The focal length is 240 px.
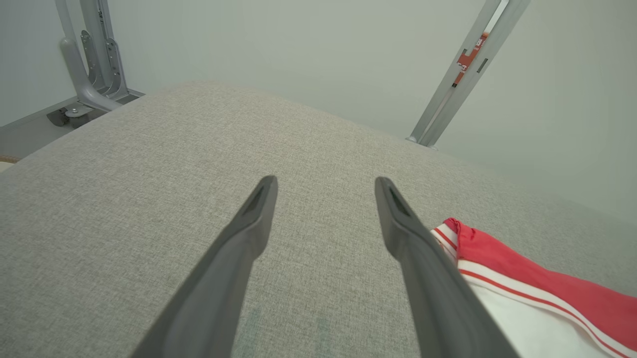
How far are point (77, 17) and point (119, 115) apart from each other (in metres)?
0.654

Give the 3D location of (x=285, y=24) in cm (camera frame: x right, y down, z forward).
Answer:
(-8.2, -37.8, 61.9)

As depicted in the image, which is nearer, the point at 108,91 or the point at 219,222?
the point at 219,222

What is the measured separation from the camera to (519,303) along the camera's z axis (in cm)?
19.2

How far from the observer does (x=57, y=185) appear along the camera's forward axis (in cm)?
20.1

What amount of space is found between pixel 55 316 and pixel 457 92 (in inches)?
30.62

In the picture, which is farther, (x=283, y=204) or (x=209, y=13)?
(x=209, y=13)

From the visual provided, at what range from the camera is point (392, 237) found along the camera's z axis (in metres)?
0.082

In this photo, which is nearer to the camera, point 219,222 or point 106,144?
point 219,222

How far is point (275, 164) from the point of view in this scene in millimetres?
276

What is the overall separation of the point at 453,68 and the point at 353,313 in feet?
2.102

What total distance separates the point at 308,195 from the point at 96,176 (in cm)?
19.7

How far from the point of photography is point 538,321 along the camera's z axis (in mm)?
182

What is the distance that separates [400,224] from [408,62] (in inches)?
25.48

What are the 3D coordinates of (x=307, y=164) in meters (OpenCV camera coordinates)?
(-0.011, -0.007, 0.287)

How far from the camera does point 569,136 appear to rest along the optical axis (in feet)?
2.040

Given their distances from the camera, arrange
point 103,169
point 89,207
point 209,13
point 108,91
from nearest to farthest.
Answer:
point 89,207, point 103,169, point 209,13, point 108,91

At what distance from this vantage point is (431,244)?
0.234 ft

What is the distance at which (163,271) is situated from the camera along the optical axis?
16.9 centimetres

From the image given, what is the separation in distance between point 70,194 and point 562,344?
41.9cm

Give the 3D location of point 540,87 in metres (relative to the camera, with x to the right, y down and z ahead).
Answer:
(0.550, -0.204, 0.573)

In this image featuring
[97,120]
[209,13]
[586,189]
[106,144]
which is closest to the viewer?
[106,144]

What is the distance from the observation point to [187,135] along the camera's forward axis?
0.283 meters
